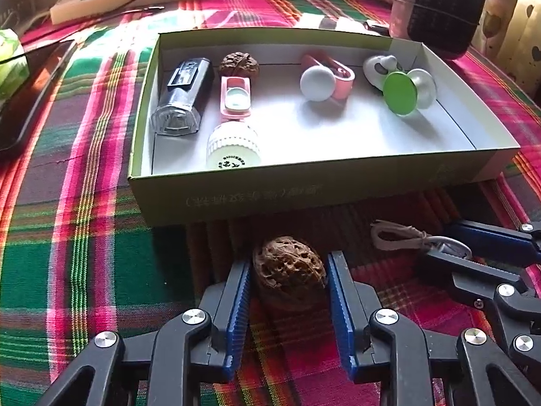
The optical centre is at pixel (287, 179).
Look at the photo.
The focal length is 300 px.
Q: What would the coordinates of the cream power strip be in the camera's reference frame (x right, y down, z forward), in cm?
A: [-27.7, -25.1, 28.6]
Q: Camera-frame coordinates of the wrinkled brown walnut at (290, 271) (x right, y down, z forward), in cm?
A: [0.0, 3.0, 10.1]
